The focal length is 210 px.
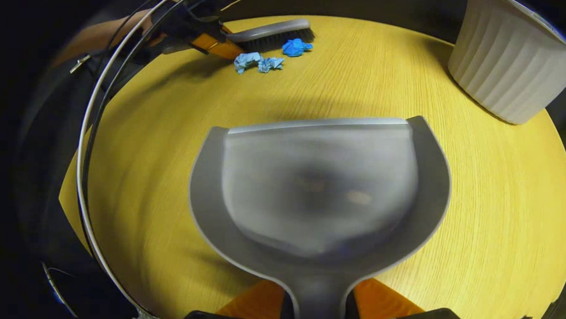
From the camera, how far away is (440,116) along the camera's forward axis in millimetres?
186

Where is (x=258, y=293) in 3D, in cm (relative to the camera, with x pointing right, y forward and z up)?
(-1.8, 9.7, -8.8)

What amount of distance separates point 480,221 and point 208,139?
27.2cm

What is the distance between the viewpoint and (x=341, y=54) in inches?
10.82

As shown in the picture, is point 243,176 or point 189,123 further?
point 189,123

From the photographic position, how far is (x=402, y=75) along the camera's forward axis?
232 mm

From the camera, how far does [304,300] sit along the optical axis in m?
0.089

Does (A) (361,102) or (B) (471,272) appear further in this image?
(A) (361,102)

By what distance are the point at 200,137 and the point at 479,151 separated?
1.063 ft

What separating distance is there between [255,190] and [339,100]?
0.468 feet

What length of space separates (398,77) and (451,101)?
8.3cm

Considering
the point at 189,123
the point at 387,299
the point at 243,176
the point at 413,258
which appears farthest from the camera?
the point at 189,123

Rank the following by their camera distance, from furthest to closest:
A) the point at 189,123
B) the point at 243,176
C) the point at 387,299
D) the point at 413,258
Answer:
1. the point at 189,123
2. the point at 243,176
3. the point at 413,258
4. the point at 387,299

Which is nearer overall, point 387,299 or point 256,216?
point 387,299

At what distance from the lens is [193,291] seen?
0.445ft

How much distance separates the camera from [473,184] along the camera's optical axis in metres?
0.136

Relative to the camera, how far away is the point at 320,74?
0.816ft

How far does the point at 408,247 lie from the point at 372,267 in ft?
0.089

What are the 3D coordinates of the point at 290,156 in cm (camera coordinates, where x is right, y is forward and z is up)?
(0.6, 17.7, 0.3)

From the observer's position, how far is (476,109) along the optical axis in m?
0.183

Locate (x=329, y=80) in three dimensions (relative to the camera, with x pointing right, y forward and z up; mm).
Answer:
(55, 239, 115)

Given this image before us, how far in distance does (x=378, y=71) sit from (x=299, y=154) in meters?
0.189

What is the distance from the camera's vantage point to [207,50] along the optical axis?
0.248 metres
